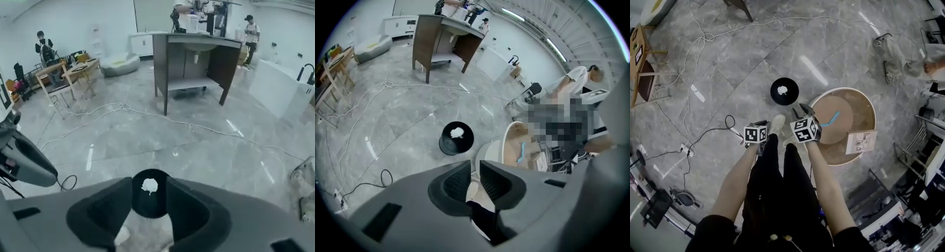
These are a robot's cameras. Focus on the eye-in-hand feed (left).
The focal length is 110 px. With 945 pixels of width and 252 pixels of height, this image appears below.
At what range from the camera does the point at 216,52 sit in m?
1.05

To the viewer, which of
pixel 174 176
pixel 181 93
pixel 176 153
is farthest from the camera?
pixel 181 93

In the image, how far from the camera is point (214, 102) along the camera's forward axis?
4.197ft

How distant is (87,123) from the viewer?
1.06 meters

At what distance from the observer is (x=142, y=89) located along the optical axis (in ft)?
5.12

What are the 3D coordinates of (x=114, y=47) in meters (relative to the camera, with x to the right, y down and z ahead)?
(-1.220, -2.343, 2.673)

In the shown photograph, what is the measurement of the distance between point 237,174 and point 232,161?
114mm

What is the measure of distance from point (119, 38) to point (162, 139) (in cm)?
330.8

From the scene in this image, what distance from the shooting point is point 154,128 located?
3.290 ft

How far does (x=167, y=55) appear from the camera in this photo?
28.13 inches

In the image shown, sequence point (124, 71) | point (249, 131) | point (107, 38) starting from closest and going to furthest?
point (249, 131), point (124, 71), point (107, 38)

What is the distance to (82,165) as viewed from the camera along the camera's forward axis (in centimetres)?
73.4

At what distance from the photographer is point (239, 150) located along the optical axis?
0.81 meters

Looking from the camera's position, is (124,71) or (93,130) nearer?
(93,130)

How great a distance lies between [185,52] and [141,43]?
2.16m

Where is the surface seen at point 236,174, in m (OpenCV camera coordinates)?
(0.572, 0.351, 0.667)

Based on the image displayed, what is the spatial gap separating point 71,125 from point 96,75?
1721 millimetres

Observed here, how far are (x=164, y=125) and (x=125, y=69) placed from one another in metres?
1.69

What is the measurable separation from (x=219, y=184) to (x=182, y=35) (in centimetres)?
104.0

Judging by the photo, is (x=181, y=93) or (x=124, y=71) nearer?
(x=181, y=93)

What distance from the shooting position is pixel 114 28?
2330mm

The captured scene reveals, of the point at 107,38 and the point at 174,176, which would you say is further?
the point at 107,38

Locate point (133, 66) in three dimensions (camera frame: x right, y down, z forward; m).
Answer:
(-0.501, -1.273, 2.105)
